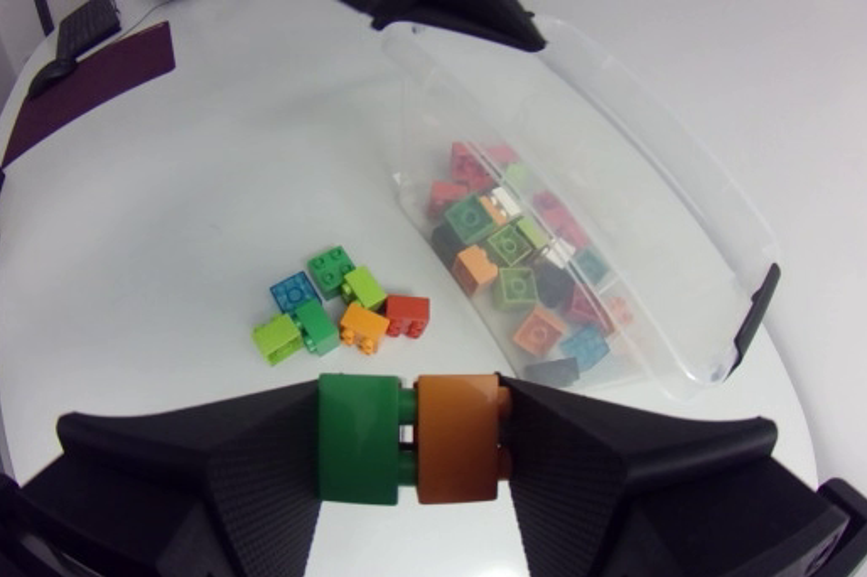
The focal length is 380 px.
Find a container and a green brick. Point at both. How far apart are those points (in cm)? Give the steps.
Container: at (560, 208), depth ≈ 15.7 cm
Green brick: at (331, 264), depth ≈ 29.9 cm
Offset in the image plane ≈ 13.4 cm
Depth offset = 29.9 - 15.7 = 14.2 cm
Straight-line distance = √(offset in the image plane² + depth offset²) = √(13.4² + 14.2²) = 19.5 cm
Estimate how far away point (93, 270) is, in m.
0.271
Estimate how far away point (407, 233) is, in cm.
34.8
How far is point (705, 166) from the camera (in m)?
0.224
